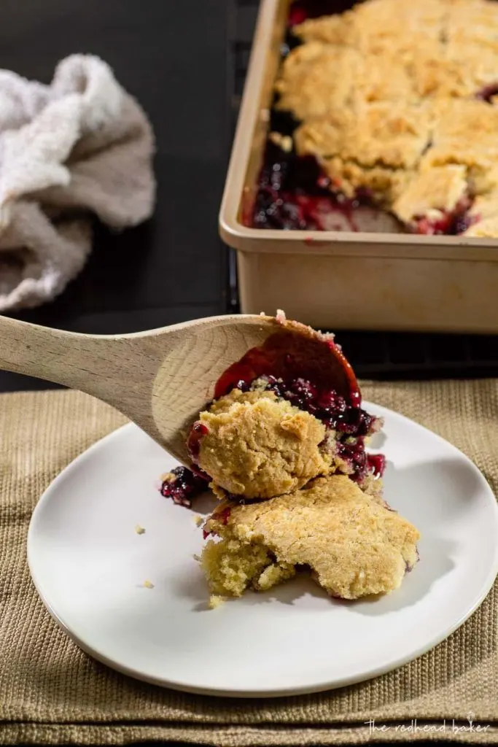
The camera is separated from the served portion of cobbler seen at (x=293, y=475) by 60 cm.
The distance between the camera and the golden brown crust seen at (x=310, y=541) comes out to 58 cm.
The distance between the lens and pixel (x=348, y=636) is 56 cm.
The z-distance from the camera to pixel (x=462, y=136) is 82 cm.
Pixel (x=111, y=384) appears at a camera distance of 60 cm.
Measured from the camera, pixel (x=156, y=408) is 61 cm away.
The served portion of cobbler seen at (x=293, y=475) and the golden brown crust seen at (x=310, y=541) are 3 cm apart.
